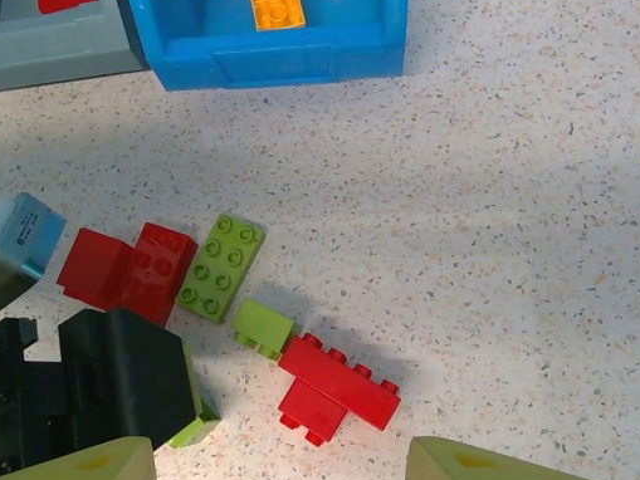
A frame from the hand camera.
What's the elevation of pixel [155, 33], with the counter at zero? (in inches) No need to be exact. 3 in
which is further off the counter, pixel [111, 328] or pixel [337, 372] pixel [111, 328]
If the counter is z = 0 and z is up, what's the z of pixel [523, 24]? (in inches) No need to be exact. 0 in
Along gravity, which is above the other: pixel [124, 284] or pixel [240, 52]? pixel [240, 52]
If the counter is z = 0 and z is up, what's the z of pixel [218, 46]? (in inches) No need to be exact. 2 in
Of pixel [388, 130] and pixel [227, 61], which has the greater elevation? pixel [227, 61]
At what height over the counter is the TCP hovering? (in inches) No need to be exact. 8 in
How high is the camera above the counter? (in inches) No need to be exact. 12 in
